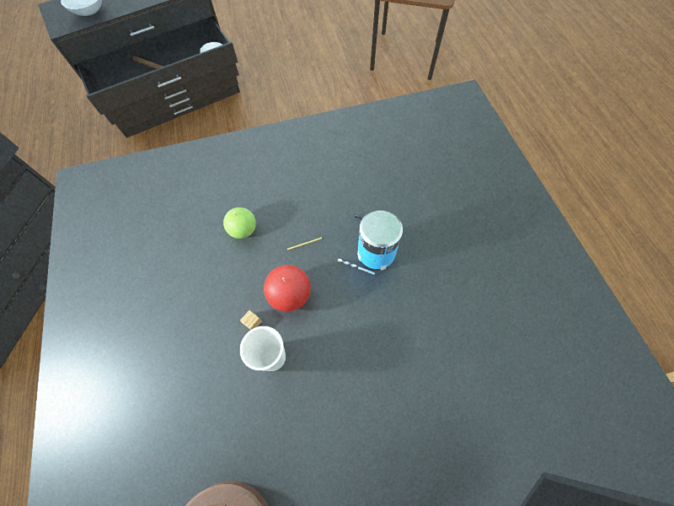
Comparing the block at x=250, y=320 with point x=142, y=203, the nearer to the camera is the block at x=250, y=320.
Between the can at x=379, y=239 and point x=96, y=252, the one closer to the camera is the can at x=379, y=239.
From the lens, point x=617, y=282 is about 1660 millimetres away.
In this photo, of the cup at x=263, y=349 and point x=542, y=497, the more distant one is the cup at x=263, y=349.
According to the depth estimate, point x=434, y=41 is 2434 millimetres from the camera.
